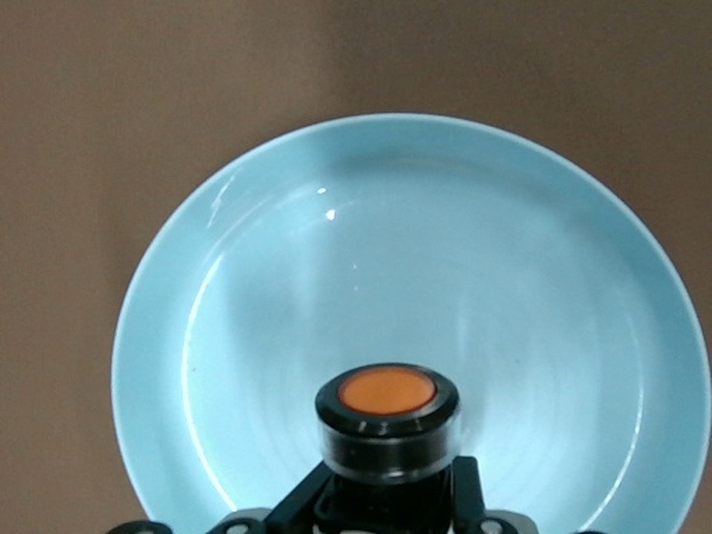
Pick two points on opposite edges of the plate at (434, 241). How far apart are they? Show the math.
Actual size ≈ 17.5 cm
Edges: (120, 319), (702, 345)
Size in pixels = √((702 − 120)² + (345 − 319)²) = 583 px
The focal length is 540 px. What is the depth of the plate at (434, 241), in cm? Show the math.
Depth = focal length × actual size / size in pixels = 540 × 17.5 / 583 = 16.2 cm
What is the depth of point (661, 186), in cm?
16.3
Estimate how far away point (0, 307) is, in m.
0.188
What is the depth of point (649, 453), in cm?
17.3
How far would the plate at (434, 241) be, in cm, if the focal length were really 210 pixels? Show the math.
Depth = focal length × actual size / size in pixels = 210 × 17.5 / 583 = 6.3 cm
